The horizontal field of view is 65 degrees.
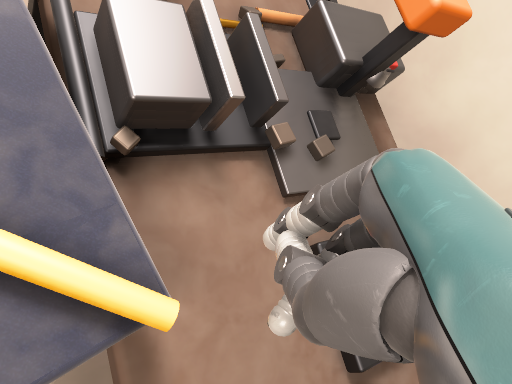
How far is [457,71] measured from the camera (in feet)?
3.937

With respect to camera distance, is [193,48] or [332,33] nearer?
[193,48]

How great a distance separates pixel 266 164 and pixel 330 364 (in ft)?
0.861

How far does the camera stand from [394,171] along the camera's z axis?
0.400 ft

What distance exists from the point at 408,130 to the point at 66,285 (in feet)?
4.176

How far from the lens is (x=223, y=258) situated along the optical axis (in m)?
0.458

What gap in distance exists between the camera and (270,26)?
662 millimetres

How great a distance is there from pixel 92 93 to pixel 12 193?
6.35 inches

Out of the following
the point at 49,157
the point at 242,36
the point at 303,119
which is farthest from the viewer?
the point at 303,119

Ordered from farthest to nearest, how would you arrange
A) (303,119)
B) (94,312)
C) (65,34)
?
(303,119), (65,34), (94,312)

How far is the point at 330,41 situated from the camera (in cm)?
61.1

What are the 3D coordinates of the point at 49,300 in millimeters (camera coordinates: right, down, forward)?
(-152, 80, 296)

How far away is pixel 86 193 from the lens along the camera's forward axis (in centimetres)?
34.2

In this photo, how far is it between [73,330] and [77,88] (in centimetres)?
22.0

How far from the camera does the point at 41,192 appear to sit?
32.1cm

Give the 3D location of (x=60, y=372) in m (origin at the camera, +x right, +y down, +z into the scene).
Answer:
(-0.138, 0.127, 0.284)

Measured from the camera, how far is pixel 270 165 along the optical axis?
549 mm

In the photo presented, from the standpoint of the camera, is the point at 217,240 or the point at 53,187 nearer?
the point at 53,187

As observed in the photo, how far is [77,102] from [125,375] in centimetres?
25.5

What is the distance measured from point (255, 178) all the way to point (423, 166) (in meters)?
0.411

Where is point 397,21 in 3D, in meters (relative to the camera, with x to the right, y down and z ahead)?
(0.471, -0.567, 1.341)

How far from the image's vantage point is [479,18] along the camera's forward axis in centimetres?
113.6
